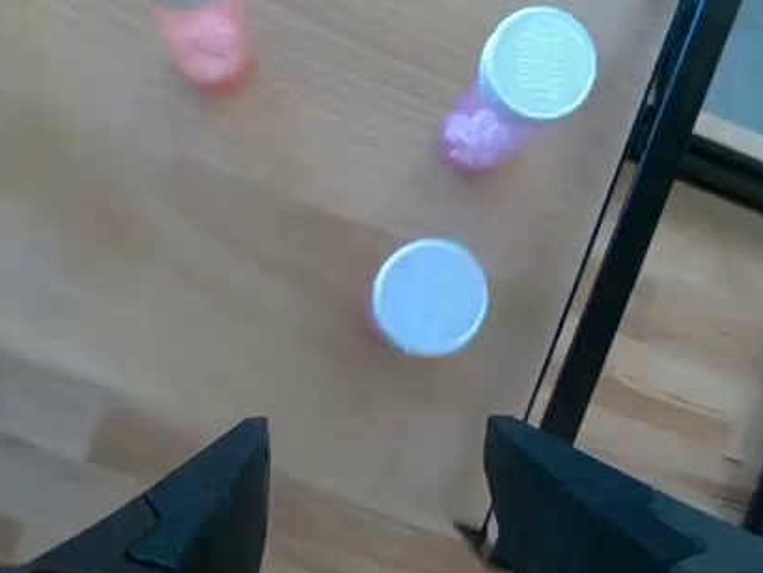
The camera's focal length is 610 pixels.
- from the fingertips, is the purple-pink bottles near (540,68) under 12 centimetres away
- Yes
